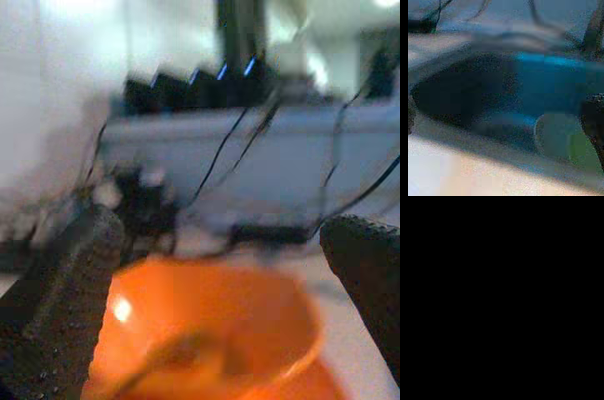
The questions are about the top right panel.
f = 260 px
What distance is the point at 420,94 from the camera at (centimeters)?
It's about 37.9 cm away.
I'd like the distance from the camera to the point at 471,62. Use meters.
Roughly 0.525 m.
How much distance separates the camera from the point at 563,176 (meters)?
I'd say 0.207 m.
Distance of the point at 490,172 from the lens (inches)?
Depth: 8.0 in.
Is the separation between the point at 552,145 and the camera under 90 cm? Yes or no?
Yes
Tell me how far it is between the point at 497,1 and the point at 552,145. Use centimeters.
About 36.6 cm apart.
